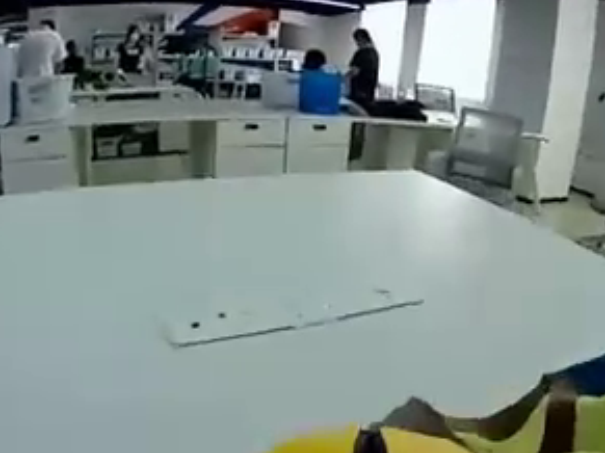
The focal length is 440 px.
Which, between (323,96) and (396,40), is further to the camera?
(396,40)

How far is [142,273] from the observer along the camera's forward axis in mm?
552

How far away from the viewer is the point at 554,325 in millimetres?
471

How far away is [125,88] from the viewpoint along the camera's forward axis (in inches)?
186.82

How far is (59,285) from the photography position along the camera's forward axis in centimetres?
50.3

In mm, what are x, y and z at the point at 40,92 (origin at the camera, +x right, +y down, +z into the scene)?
(-1320, -665, 1832)

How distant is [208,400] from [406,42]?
250.78 inches

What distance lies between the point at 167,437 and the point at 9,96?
216.3 centimetres

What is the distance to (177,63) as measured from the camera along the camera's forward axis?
17.685ft

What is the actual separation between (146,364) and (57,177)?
1.965 meters

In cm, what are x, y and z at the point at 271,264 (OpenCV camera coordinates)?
(-4.3, 5.2, 59.9)

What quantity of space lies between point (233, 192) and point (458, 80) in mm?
5234

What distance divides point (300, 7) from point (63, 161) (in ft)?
16.633

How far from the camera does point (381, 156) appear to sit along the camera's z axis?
130.97 inches

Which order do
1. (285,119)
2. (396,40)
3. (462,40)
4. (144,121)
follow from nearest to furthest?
1. (144,121)
2. (285,119)
3. (462,40)
4. (396,40)

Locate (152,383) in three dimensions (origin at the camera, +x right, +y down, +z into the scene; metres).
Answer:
(-0.138, 0.137, 0.361)

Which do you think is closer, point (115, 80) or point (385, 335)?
point (385, 335)

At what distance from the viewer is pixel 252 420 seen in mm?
329

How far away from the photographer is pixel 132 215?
75.5cm

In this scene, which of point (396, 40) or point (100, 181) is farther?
point (396, 40)

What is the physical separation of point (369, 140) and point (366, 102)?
0.367 meters

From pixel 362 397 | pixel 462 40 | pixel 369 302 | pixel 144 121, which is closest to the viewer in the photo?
pixel 362 397

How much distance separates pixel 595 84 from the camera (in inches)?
164.39
